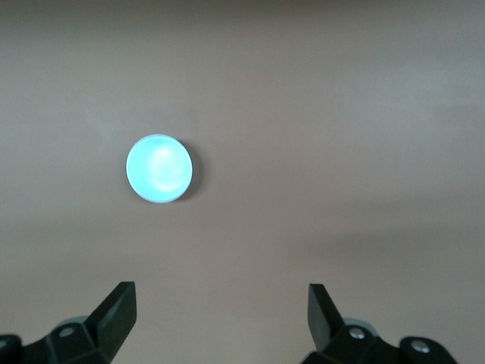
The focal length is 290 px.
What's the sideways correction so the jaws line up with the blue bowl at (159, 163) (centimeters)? 14.8 to the left
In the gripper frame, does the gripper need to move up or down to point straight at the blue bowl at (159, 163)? up
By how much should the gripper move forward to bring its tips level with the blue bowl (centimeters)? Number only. 40.9
